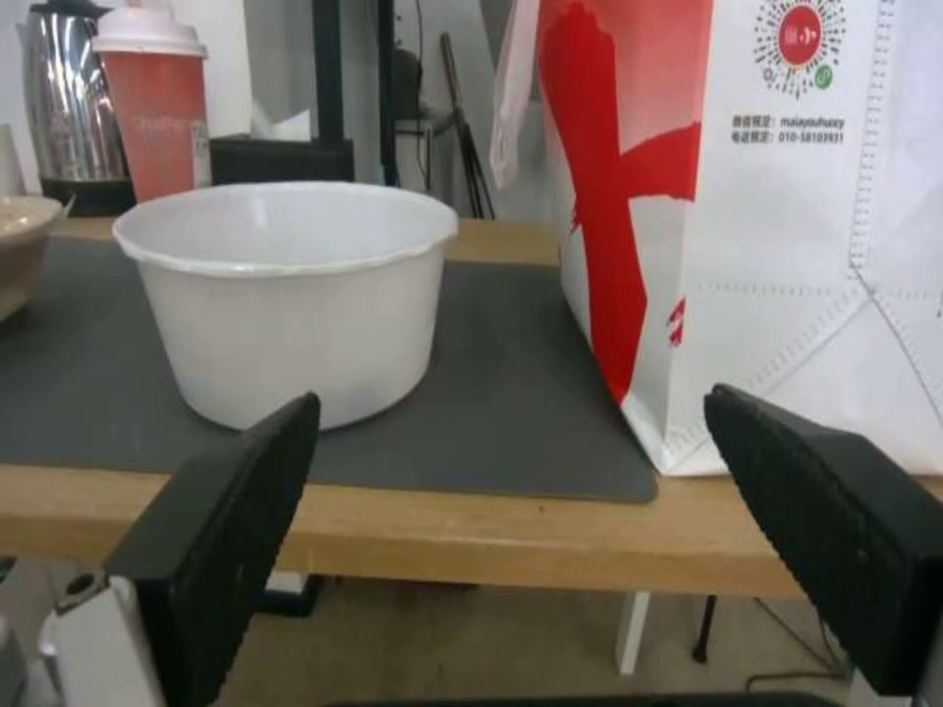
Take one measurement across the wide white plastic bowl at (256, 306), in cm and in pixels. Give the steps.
True span ~ 18.0 cm
Edges: (149, 306), (437, 306)
Apparent span = 437 - 149 = 288 px
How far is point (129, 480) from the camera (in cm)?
27.0
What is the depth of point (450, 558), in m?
0.249
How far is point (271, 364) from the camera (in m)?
0.281
